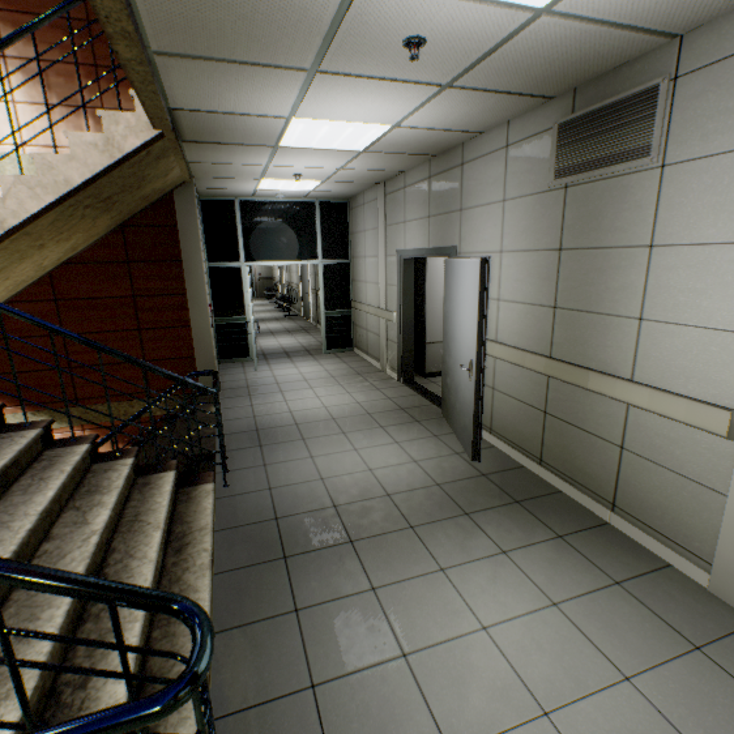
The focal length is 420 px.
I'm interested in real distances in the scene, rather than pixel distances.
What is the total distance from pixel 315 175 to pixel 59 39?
3.54m

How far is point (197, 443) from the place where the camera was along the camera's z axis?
195 inches

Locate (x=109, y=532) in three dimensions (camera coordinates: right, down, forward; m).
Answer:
(-1.66, 1.06, 2.69)

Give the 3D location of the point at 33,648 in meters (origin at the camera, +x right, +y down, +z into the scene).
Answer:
(-1.40, 1.18, 1.75)

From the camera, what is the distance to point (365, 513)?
3.51 m

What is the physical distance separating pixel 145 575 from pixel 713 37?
4.40 meters

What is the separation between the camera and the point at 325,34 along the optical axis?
2377 mm

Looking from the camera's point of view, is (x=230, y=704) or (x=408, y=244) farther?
(x=408, y=244)

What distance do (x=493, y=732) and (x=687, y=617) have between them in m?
1.44

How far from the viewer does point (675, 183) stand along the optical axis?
2.60m

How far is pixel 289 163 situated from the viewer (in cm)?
548

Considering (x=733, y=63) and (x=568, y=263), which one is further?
(x=568, y=263)

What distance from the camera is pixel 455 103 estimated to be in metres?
3.47

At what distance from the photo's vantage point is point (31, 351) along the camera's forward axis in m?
6.04

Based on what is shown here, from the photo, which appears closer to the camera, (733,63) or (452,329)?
(733,63)

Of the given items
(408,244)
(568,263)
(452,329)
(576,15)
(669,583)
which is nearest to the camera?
(576,15)

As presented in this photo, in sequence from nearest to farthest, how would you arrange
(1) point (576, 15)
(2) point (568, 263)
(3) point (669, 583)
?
(1) point (576, 15) < (3) point (669, 583) < (2) point (568, 263)

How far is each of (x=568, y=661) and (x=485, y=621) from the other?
1.48 feet

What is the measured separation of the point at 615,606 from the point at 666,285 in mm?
2039

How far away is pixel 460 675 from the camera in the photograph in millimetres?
2129

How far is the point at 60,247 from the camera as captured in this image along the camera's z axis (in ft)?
16.4

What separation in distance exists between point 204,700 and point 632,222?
3493 millimetres

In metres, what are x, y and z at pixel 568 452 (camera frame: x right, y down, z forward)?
(1.78, 0.75, 3.67)
